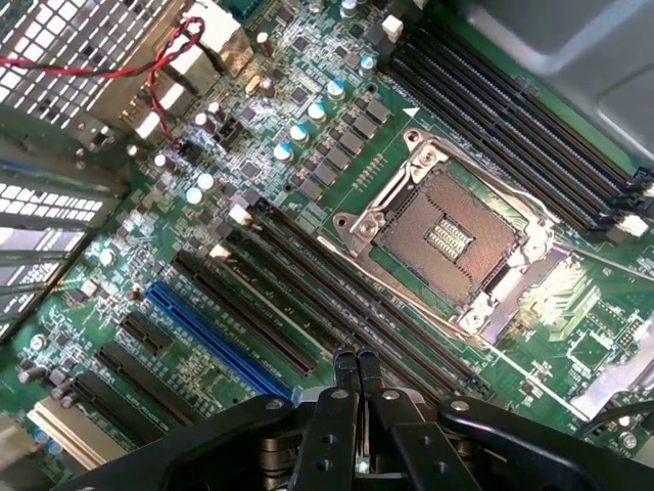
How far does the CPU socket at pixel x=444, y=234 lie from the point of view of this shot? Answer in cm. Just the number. 20.2
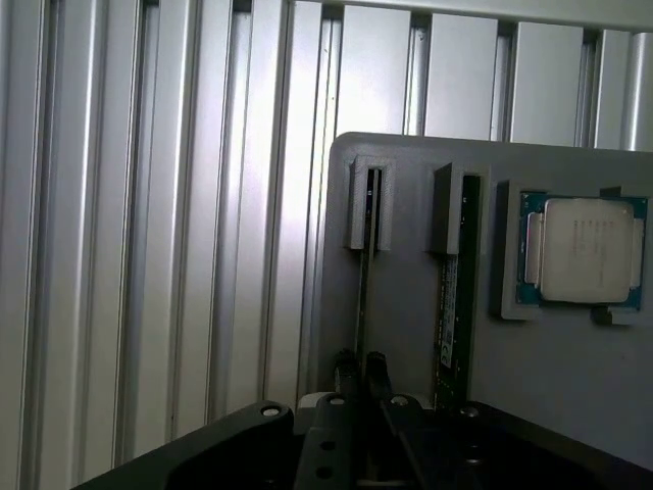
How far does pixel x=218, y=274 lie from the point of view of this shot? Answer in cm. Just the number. 17.7
